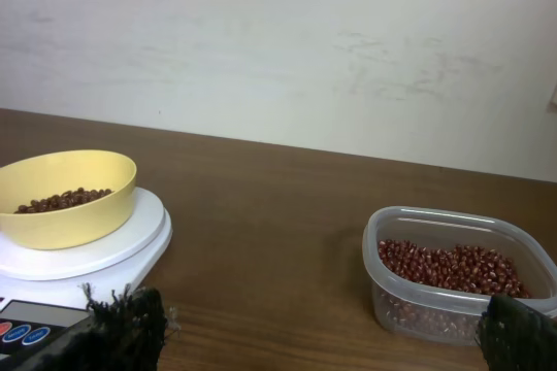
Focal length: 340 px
> what sideways move puts the gripper in line with the scale at (130, 242)?
Looks like 18.2 cm to the left.
> what sideways move puts the gripper in line with the bowl at (71, 223)?
Looks like 20.9 cm to the left.
> Along the approach axis, how far is the scale at (130, 242) ahead of the jaws?
18.3 cm more.
> Along the tool's pointing axis, how far past the tip is the bowl at (71, 223)?
Roughly 15.9 cm.
